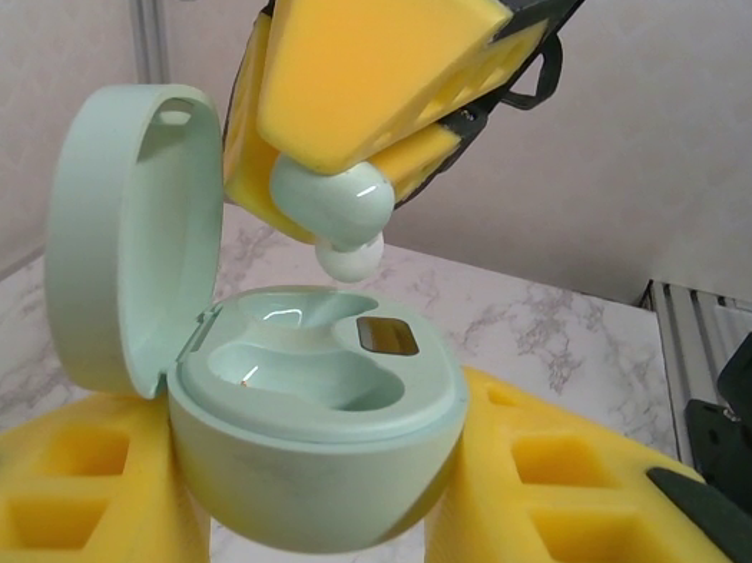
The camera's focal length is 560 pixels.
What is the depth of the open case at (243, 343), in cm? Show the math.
Real size ≈ 5.6 cm
Edges: (60, 158), (418, 519)
Size in the image = √((418 - 60)² + (519 - 158)²) = 508 px
Depth = focal length · real size / size in the image = 560 · 5.6 / 508 = 6.2 cm
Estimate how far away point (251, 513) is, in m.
0.062
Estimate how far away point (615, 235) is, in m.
0.690
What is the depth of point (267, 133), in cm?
8.5
